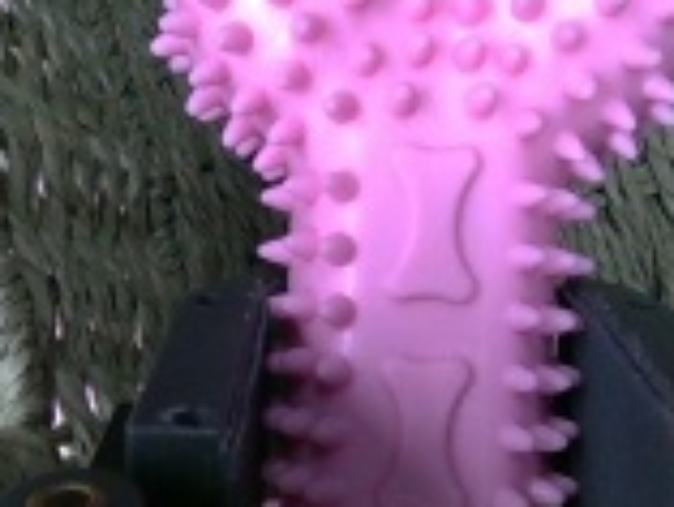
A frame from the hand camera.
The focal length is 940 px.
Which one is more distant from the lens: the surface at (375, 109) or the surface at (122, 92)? The surface at (122, 92)
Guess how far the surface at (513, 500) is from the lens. Approx. 8 centimetres
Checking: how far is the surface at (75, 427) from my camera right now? Approx. 10 centimetres
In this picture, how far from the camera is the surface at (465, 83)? Approx. 8 centimetres
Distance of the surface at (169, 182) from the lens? Approx. 18 centimetres
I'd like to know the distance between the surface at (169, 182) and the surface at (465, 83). Approx. 11 centimetres
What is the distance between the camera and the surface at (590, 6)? Approx. 8 centimetres
